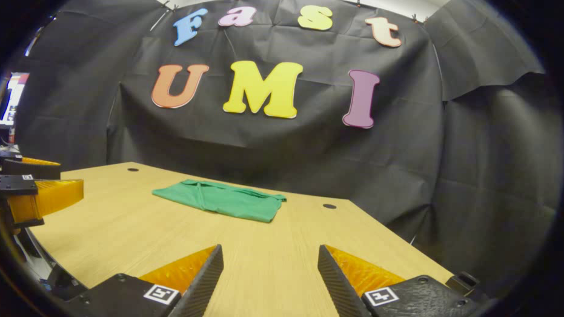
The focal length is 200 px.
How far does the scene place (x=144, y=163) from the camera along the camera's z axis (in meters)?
0.852

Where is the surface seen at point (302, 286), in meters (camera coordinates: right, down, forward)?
(0.036, 0.234, 0.248)

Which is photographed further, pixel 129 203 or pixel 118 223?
pixel 129 203

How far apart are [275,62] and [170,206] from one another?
32.59 inches

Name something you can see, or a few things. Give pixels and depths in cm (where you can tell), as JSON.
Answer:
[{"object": "shirt", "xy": [221, 200], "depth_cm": 56.6}, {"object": "table", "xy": [272, 311]}]

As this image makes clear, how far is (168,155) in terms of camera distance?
0.858 m

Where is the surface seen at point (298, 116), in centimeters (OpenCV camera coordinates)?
(7.3, -20.8, 83.1)

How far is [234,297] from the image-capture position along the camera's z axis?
0.196 meters

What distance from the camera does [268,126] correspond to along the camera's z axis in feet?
2.750

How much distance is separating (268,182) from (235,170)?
16.1 cm

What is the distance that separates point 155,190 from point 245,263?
42.8 centimetres

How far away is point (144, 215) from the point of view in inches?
14.16

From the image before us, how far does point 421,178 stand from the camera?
2.463ft

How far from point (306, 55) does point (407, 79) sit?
0.548m

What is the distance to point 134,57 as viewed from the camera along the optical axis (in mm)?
784

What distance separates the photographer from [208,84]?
85.0cm

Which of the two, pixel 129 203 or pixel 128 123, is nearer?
pixel 129 203

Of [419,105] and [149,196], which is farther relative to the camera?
[419,105]
